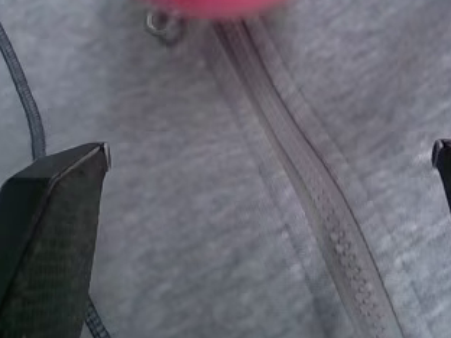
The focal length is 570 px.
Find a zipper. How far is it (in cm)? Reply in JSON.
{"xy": [351, 267], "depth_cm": 17.2}
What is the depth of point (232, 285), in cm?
17.6
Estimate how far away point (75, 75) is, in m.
0.232
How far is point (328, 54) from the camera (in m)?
0.215
